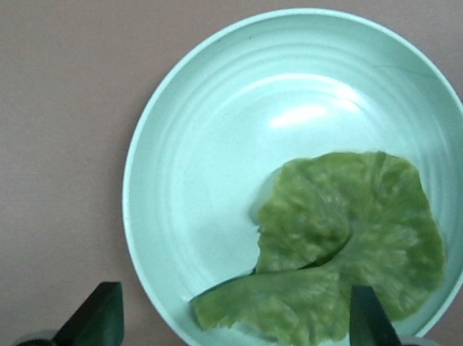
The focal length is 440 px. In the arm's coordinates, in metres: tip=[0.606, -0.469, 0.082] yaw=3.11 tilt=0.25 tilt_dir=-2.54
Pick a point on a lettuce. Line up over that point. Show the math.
Lettuce: at (346, 219)
Spot straight below the gripper: (217, 266)
Gap right in the image ≈ 0.073 m
Gap up in the image ≈ 0.024 m
Image right, in the arm's axes = (cos(yaw), sin(yaw)) = (cos(3.11), sin(3.11)) = (-1.000, 0.032)
Image up, in the arm's axes = (-sin(yaw), cos(yaw)) = (-0.032, -1.000)
Move = gap right × image right + gap up × image up = 0.073 × (-1.000, 0.032) + 0.024 × (-0.032, -1.000) = (-0.074, -0.022) m
New position = tip + move = (0.606, -0.469) + (-0.074, -0.022) = (0.532, -0.491) m
Length of the move = √((-0.074)² + (-0.022)²) = 0.077 m
Lined up before moving (within 0.02 m)? 0.077 ≥ 0.02, so no
